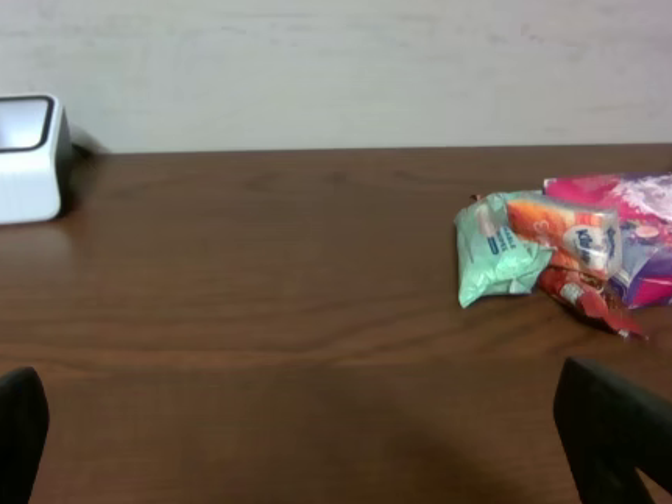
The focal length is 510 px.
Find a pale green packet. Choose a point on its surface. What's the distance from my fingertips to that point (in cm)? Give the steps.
Where the fingertips would meet: pixel (290, 411), depth ≈ 9.5 cm
Pale green packet: pixel (502, 259), depth ≈ 37.0 cm
Ahead = object depth - fingertip depth = 37.0 - 9.5 = 27.5 cm
Right of the fingertips ≈ 15.5 cm
Down from the fingertips ≈ -1.0 cm
Distance = sqrt(ahead^2 + right^2 + down^2) = sqrt(27.5^2 + 15.5^2 + (-1.0)^2) = 31.6 cm
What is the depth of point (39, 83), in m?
0.545
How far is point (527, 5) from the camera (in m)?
0.548
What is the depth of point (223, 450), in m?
0.272
